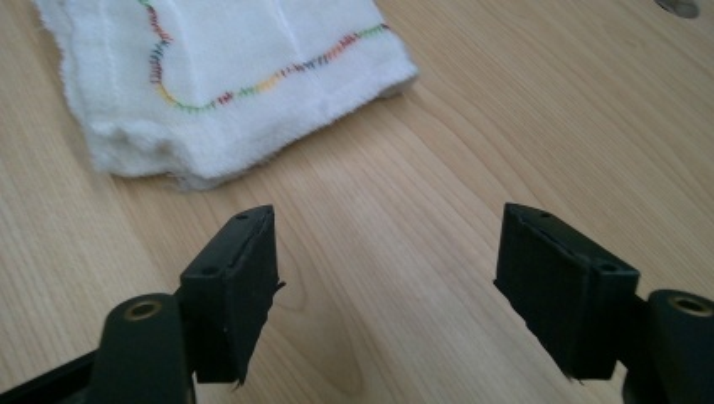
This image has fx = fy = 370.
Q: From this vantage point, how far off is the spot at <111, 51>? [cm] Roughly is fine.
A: 15 centimeters
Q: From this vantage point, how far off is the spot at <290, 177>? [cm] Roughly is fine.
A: 16 centimeters
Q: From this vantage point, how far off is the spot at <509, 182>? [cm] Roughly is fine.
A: 19 centimeters
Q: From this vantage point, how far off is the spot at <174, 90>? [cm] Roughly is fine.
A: 15 centimeters
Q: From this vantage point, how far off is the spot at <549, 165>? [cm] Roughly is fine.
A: 20 centimeters
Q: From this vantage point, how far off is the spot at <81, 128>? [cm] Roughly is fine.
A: 15 centimeters
